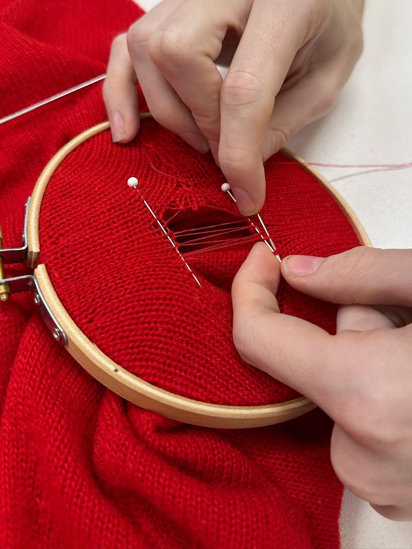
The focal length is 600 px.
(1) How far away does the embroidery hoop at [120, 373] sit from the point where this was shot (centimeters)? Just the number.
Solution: 19.0
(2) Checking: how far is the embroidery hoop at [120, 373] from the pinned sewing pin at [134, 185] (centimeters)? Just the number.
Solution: 6.8
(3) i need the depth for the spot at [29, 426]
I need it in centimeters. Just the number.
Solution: 19.6
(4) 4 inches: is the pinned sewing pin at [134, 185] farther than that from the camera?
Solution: Yes
